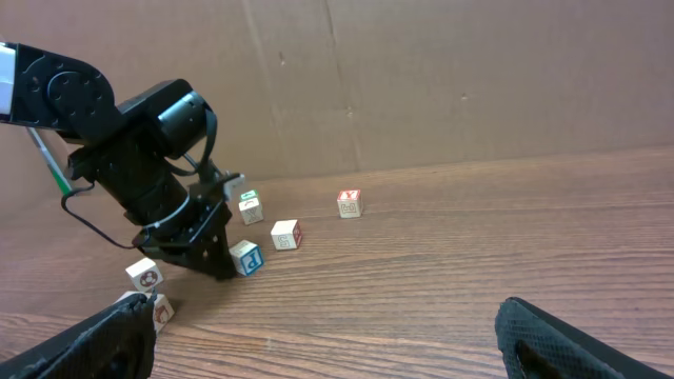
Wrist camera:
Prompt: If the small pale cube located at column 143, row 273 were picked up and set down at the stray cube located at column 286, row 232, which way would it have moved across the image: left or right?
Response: Right.

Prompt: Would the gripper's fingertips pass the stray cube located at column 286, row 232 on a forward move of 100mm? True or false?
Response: False.

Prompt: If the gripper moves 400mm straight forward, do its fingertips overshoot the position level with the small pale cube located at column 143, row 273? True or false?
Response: True.

